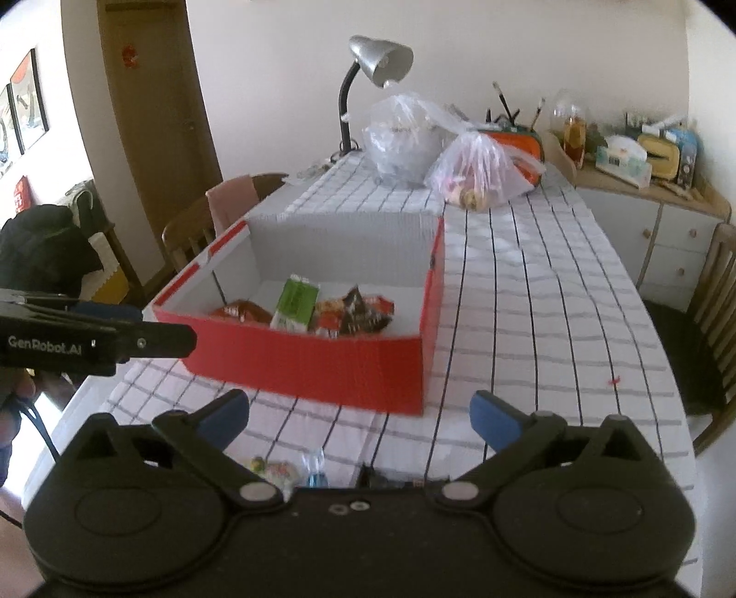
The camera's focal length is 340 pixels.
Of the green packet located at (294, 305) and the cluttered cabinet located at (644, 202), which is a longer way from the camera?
the cluttered cabinet
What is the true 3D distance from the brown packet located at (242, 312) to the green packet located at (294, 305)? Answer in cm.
about 6.4 cm
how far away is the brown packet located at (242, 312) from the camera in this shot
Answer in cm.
about 37.5 cm
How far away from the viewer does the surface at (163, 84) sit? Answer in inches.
about 69.1 in
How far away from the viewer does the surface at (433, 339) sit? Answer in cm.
about 33.0 cm
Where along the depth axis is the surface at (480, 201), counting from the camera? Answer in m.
about 0.602 m
